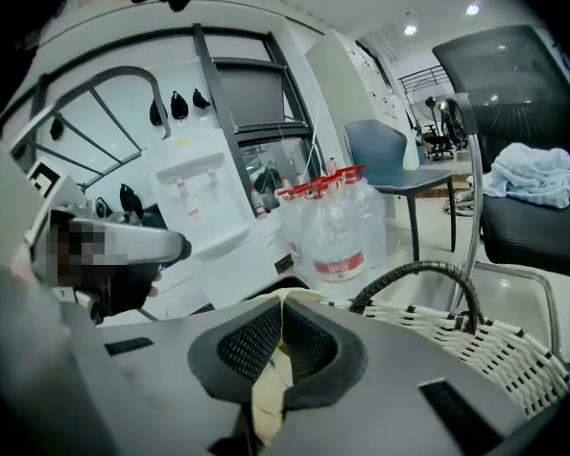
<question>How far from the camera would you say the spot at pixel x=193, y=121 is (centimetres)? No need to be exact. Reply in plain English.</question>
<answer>About 86 centimetres from the camera.</answer>
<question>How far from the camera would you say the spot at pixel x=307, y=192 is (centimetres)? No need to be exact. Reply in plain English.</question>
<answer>About 56 centimetres from the camera.</answer>
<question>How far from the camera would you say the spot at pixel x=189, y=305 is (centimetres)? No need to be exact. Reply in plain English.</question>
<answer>About 70 centimetres from the camera.</answer>
